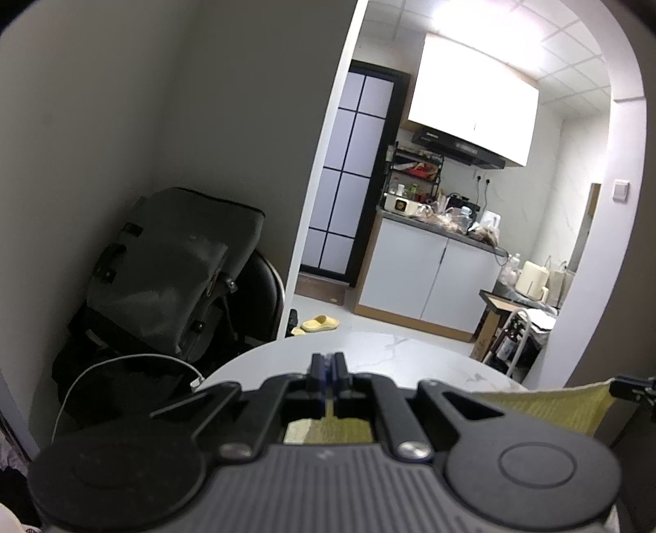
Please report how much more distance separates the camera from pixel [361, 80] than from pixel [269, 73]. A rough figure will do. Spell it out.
One thousand four hundred twenty-six millimetres.
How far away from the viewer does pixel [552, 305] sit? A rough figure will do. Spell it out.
One thousand eight hundred twenty-six millimetres.
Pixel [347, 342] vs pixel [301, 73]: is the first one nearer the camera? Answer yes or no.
Yes.
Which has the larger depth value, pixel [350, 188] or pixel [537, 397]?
Pixel [350, 188].
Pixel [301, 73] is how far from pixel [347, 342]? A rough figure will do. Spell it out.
Six hundred eighty-two millimetres.
